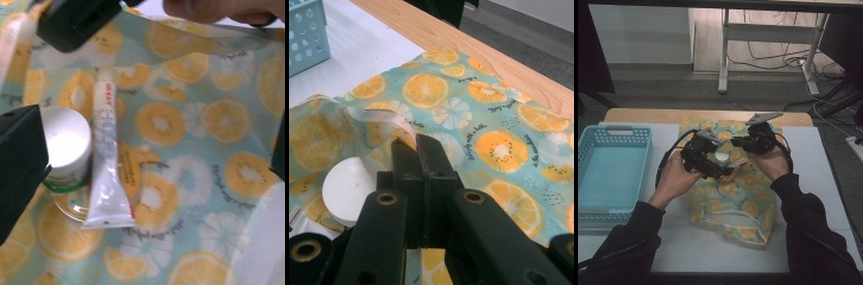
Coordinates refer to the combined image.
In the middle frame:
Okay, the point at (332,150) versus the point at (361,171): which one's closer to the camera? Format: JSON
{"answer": "point at (361,171)"}
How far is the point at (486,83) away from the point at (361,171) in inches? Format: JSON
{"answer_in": 8.6}
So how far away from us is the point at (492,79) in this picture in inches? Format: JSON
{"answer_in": 12.9}
